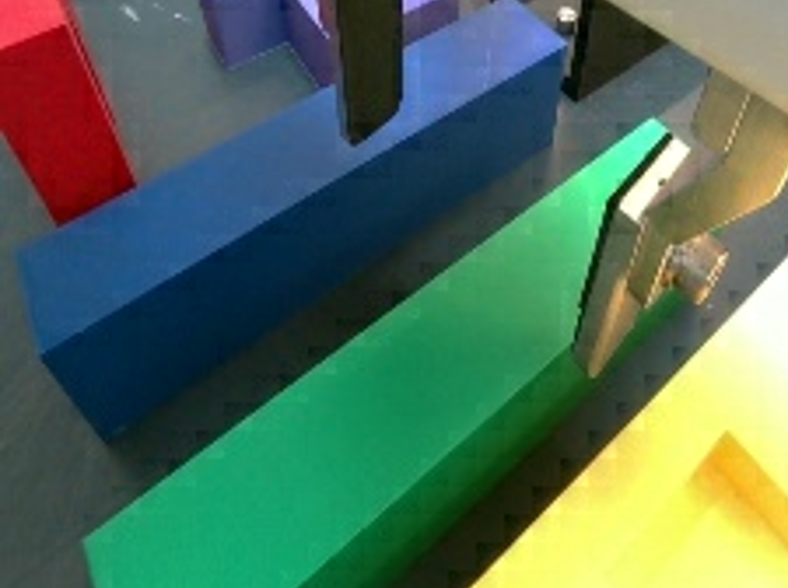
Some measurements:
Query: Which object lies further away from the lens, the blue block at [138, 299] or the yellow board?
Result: blue block
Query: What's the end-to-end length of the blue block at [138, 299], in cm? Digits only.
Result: 19.7
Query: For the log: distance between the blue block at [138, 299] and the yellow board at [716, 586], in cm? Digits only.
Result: 15.9
